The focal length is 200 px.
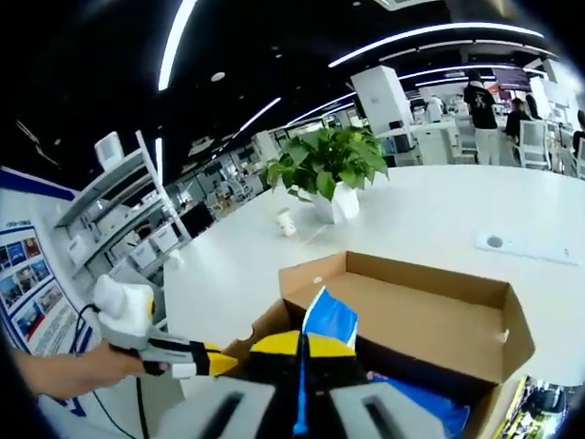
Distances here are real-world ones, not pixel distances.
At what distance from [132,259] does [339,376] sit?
234.2cm

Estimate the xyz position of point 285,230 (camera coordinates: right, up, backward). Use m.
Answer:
(-0.025, -0.038, -0.696)

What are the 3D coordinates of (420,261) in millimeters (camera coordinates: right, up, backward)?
(247, -77, -326)

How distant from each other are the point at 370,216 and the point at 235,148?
6216mm

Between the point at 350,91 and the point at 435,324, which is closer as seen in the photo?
the point at 435,324

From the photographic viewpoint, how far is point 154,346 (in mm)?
156

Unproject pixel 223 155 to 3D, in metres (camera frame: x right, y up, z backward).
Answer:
(-2.188, 2.069, -5.907)

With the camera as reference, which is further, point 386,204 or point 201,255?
point 201,255

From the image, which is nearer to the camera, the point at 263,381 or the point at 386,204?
the point at 263,381

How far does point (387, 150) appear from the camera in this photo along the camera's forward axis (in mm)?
3556

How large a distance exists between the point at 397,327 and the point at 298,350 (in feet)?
0.479

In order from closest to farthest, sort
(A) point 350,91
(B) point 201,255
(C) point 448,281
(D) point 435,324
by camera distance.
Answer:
1. (D) point 435,324
2. (C) point 448,281
3. (B) point 201,255
4. (A) point 350,91

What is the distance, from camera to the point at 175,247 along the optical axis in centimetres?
181.3

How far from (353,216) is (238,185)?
5800 mm

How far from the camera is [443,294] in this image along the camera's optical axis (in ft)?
0.711

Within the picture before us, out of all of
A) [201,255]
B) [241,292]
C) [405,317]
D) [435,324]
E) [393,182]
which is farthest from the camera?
[201,255]

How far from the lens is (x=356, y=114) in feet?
17.156

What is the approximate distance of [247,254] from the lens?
2.322 feet

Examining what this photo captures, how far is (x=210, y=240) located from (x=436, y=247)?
3.675 ft

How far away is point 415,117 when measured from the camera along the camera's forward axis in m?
3.887

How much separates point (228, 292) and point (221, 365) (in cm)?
34.3

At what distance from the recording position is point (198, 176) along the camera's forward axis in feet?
18.842

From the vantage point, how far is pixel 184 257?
1.071 meters
